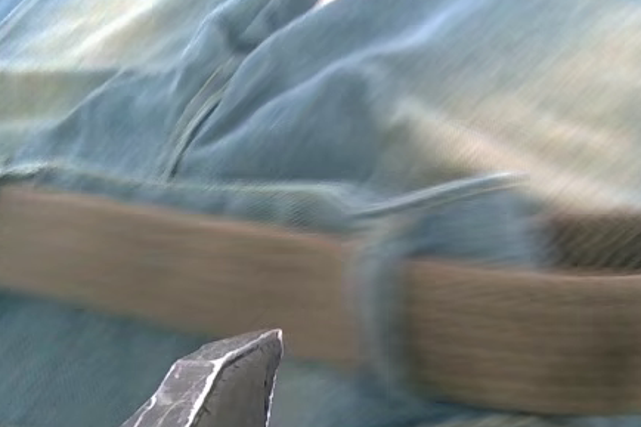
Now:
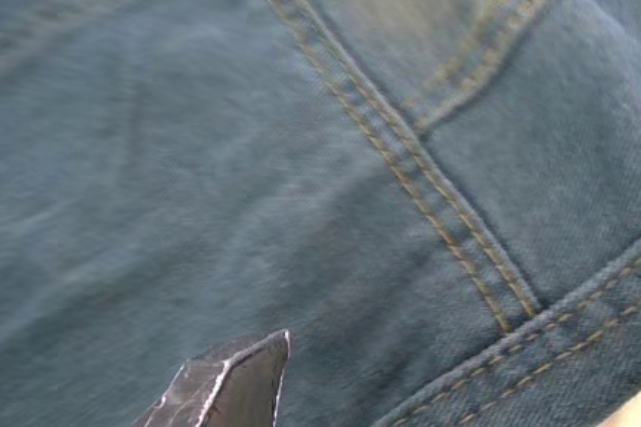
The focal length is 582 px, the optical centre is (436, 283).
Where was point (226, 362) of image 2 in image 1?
on the gripper
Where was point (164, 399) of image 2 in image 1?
on the gripper
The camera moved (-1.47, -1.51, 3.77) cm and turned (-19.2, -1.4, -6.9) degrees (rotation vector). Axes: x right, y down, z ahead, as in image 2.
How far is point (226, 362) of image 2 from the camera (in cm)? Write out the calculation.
Match in image 1: it moves with the camera, so can't triangulate
Estimated depth ≈ 7.8 cm
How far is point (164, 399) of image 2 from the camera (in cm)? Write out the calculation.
Match in image 1: it moves with the camera, so can't triangulate
Estimated depth ≈ 7.1 cm
